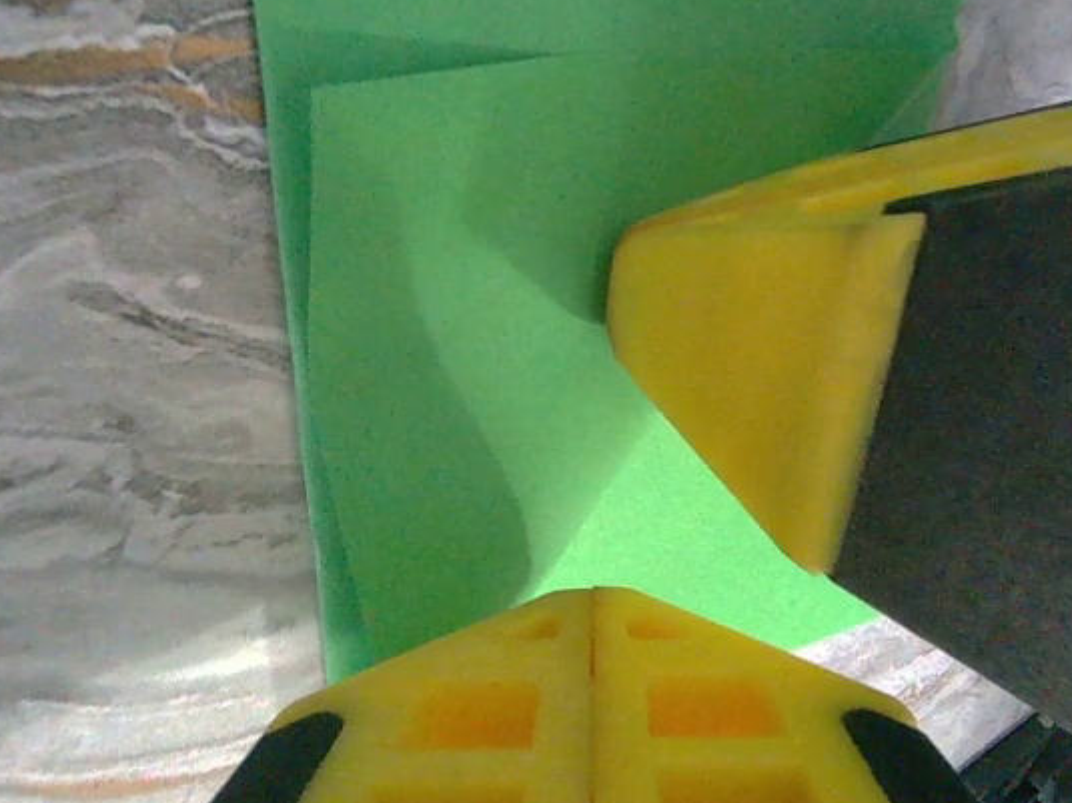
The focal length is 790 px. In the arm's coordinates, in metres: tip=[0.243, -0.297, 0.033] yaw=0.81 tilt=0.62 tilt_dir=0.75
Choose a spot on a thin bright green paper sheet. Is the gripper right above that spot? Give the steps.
Thin bright green paper sheet: at (748, 11)
Going straight down, the gripper lands at: (512, 548)
Error right in the image ~ 0.035 m
Error up in the image ~ 0.065 m
Image right, in the arm's axes = (cos(yaw), sin(yaw)) = (cos(0.81), sin(0.81)) = (0.689, 0.724)
Image up, in the arm's axes = (-sin(yaw), cos(yaw)) = (-0.724, 0.689)
Move = error right * image right + error up * image up = 0.035 * (0.689, 0.724) + 0.065 * (-0.724, 0.689) = (-0.023, 0.070) m
New position = tip + move = (0.243, -0.297) + (-0.023, 0.070) = (0.220, -0.227) m
Length of the move = sqrt((-0.023)**2 + 0.070**2) = 0.074 m
Lined up (within 0.02 m)? 0.074 >= 0.02, so no
